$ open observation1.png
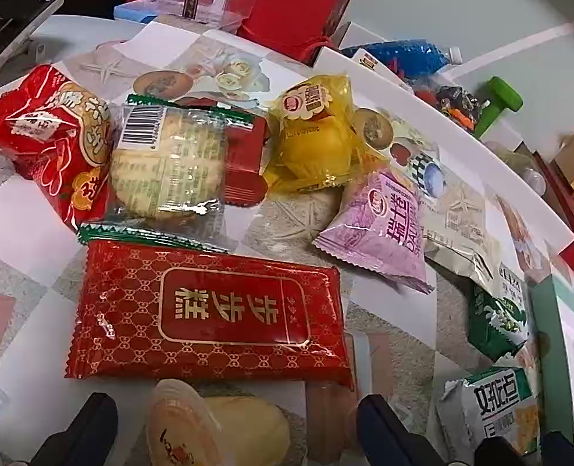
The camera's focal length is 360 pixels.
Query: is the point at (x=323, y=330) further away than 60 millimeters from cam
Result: Yes
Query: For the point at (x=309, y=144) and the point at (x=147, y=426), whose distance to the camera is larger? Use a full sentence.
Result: As for the point at (x=309, y=144) and the point at (x=147, y=426), the farther away is the point at (x=309, y=144).
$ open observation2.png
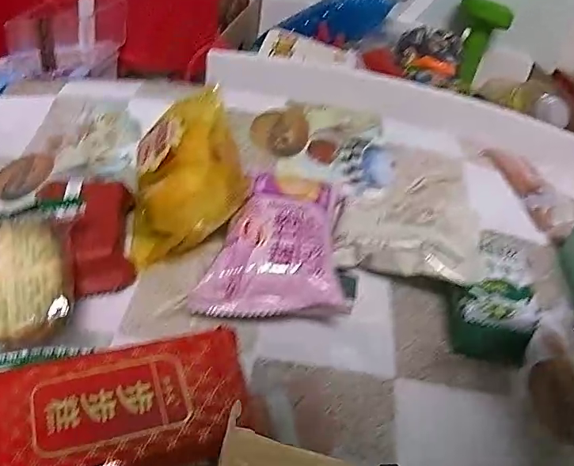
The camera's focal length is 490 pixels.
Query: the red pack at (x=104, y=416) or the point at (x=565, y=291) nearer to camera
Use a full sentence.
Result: Comparing how far the red pack at (x=104, y=416) and the point at (x=565, y=291) are from the camera, the nearer is the red pack at (x=104, y=416).
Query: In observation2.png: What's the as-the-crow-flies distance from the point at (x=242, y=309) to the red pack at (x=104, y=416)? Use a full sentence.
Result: A straight line from the point at (x=242, y=309) to the red pack at (x=104, y=416) would be 72 millimeters long.
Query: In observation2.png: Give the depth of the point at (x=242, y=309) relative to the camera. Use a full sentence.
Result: The distance between the lens and the point at (x=242, y=309) is 200 millimeters.
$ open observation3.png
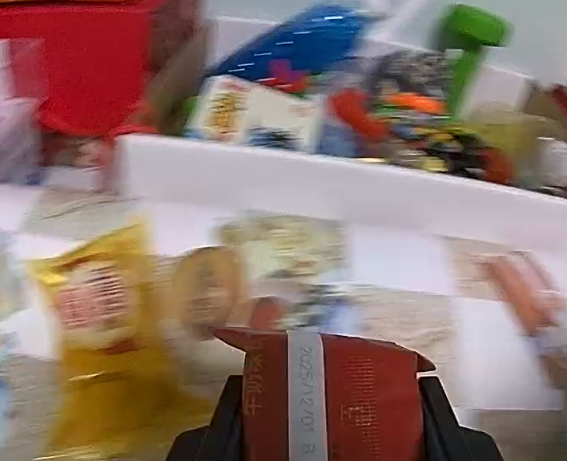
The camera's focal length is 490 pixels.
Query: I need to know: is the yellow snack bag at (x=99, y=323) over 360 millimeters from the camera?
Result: No
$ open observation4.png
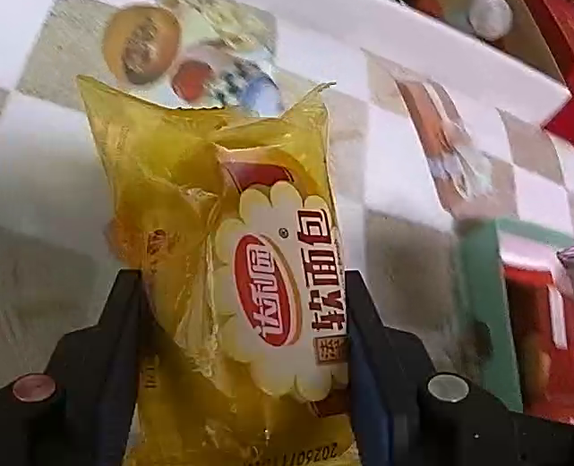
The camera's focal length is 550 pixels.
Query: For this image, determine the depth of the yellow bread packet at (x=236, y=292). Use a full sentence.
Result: The range from the camera to the yellow bread packet at (x=236, y=292) is 96 millimeters.
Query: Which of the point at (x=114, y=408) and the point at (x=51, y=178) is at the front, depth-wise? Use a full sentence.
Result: Of the point at (x=114, y=408) and the point at (x=51, y=178), the shallower in depth is the point at (x=114, y=408).
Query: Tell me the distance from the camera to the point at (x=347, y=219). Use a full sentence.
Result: The camera is separated from the point at (x=347, y=219) by 279 millimeters.
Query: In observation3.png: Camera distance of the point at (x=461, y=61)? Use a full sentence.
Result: The point at (x=461, y=61) appears at a camera distance of 514 millimeters.
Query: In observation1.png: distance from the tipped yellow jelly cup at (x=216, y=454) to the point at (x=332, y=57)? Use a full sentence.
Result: The Euclidean distance from the tipped yellow jelly cup at (x=216, y=454) to the point at (x=332, y=57) measures 381 millimeters.
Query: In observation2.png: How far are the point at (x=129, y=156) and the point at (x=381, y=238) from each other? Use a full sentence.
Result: Taking depth into account, the point at (x=129, y=156) and the point at (x=381, y=238) are 171 millimeters apart.
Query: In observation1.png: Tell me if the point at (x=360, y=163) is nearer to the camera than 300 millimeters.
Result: Yes
